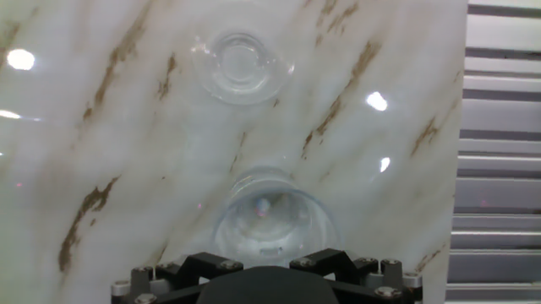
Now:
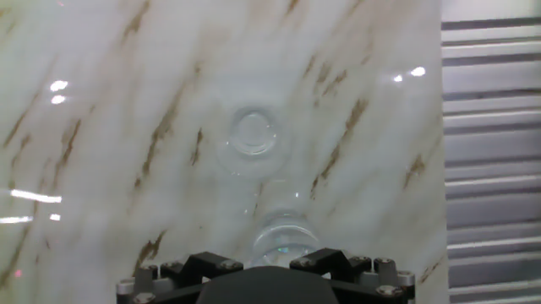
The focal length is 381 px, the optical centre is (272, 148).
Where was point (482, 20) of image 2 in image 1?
out of view
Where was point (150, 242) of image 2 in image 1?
[96, 190]
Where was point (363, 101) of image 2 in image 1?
[375, 45]
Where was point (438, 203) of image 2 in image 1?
[447, 178]
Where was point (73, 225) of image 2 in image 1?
out of view
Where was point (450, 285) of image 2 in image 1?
[448, 279]
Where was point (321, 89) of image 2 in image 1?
[326, 22]
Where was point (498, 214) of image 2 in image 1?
[512, 197]
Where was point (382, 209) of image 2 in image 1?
[383, 177]
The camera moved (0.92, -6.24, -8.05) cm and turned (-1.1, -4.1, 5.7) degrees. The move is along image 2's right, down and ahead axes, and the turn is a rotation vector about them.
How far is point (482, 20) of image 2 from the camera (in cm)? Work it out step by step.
Match in image 1: out of view, so can't triangulate
Depth by eye ≈ 42.7 cm
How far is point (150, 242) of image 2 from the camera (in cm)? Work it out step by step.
Match in image 1: (96, 190)
Lens distortion: small
Corrected for the turn = (96, 190) rotated by (1.1, 4.1, -5.7) degrees = (133, 197)
Parallax in y = 197 − 242 = -45 px
Pixels from centre = 197 − 148 = 49 px
Depth = (focal length × move down − pixels from centre × move ahead) ÷ parallax = (381 × (-6.24) − 49 × (-8.05)) ÷ (-45) = (-2377.44 − (-394.45)) ÷ (-45) = -1982.99 ÷ (-45) = 44.1 cm
